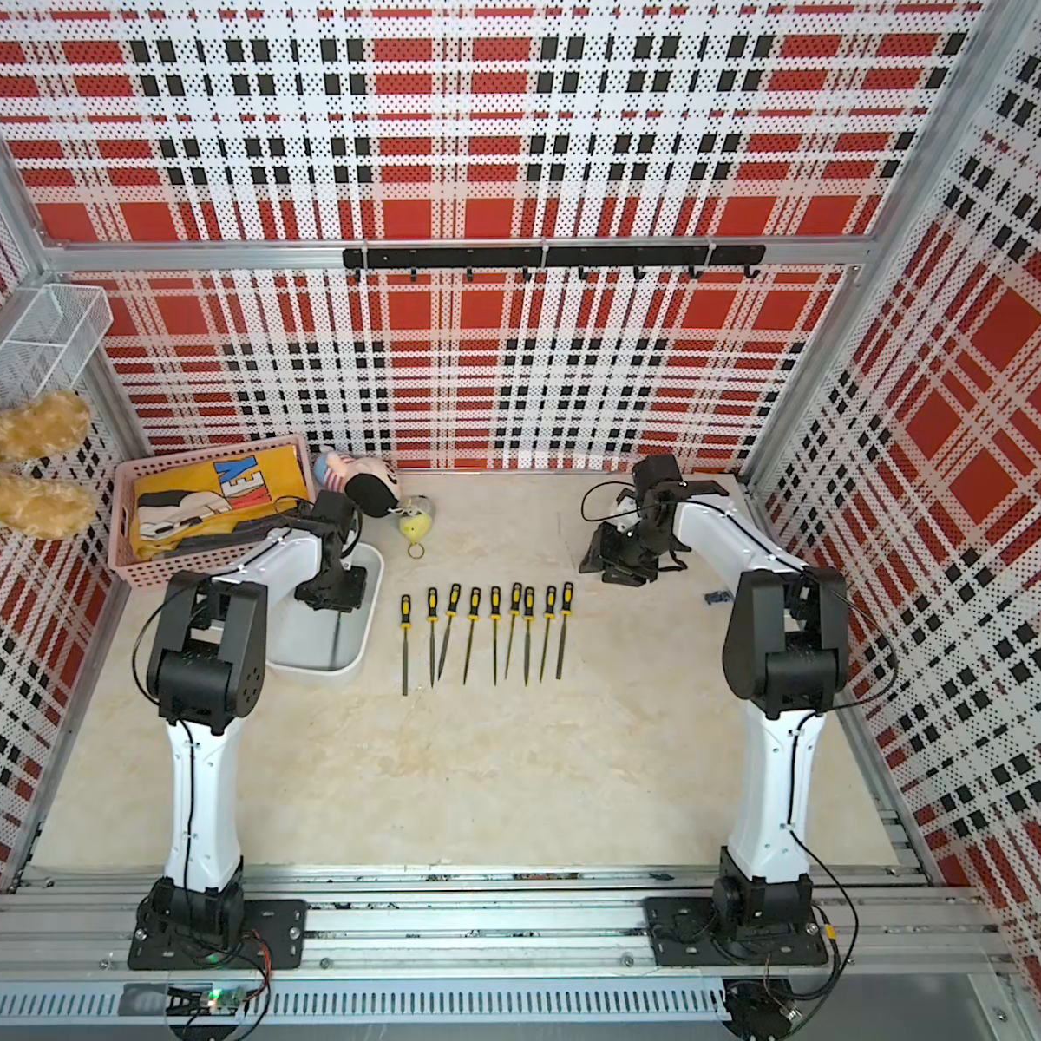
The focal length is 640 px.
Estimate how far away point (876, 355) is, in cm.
94.9
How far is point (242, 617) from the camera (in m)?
0.584
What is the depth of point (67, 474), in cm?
100.6
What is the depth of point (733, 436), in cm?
121.8
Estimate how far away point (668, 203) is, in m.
0.886
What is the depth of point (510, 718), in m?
0.928
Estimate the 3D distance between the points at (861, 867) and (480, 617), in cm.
60.1
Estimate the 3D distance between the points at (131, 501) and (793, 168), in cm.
113.3
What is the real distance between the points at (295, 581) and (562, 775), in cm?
45.9
